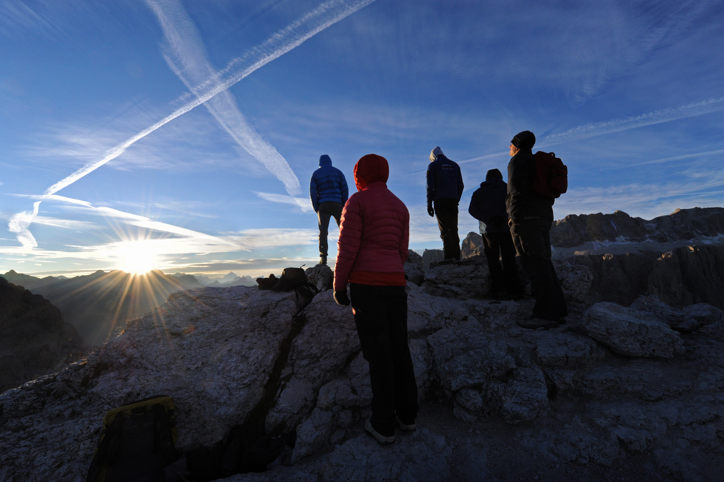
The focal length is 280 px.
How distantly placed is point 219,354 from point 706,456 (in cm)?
667

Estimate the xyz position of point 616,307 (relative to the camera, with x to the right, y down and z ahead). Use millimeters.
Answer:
(5007, 1309, 5469)

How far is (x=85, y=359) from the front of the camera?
5086 millimetres

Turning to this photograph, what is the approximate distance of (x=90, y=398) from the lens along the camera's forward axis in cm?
436

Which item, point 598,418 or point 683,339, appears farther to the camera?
point 683,339

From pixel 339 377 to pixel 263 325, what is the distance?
1.73 meters

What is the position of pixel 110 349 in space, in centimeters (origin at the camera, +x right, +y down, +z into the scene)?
(-439, 189, 484)

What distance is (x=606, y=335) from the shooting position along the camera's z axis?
15.5ft

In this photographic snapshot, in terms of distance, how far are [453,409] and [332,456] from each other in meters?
1.98

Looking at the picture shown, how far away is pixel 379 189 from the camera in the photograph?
375 cm

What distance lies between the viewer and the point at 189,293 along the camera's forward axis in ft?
19.2

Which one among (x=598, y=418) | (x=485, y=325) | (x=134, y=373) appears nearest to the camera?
(x=598, y=418)

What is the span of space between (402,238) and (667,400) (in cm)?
433

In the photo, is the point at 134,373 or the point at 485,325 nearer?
the point at 134,373

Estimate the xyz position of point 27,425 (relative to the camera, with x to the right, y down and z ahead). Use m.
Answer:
(-4.75, 2.63, 3.95)

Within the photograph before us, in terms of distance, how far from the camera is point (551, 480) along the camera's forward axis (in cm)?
318

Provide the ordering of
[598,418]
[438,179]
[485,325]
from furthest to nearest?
[438,179] > [485,325] > [598,418]

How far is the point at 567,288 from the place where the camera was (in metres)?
6.62

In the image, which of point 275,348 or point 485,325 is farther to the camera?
point 485,325

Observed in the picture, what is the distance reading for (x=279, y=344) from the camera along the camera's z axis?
206 inches

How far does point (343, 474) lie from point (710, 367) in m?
5.57

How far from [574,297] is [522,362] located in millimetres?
3103

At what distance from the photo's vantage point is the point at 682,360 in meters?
4.42
